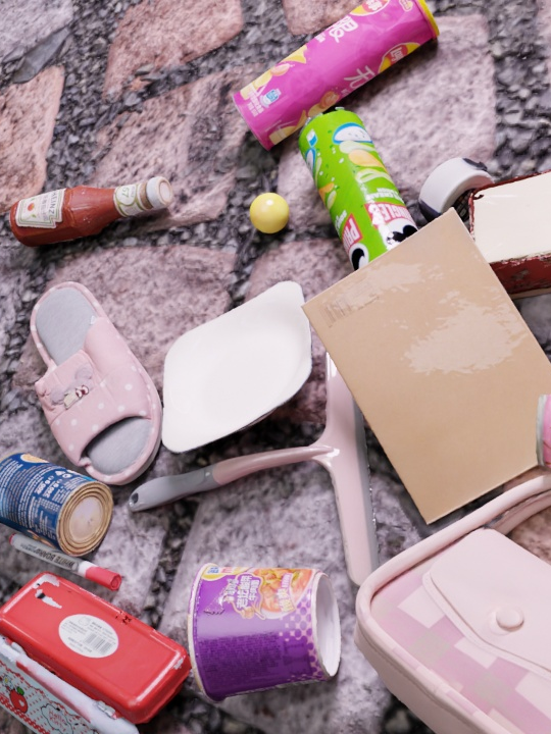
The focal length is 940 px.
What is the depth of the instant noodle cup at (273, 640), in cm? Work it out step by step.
Opposite edges: (187, 632), (340, 632)
Physical span: about 12.1 cm
Apparent span = 340 - 187 = 153 px
Depth = focal length * physical span / apparent span = 940 * 12.1 / 153 = 74.3 cm
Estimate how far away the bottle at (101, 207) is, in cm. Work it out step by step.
Opposite edges: (9, 224), (174, 196)
Physical span: about 19.0 cm
Apparent span = sqrt((174 - 9)^2 + (224 - 196)^2) = 167 px
Depth = focal length * physical span / apparent span = 940 * 19.0 / 167 = 106.9 cm
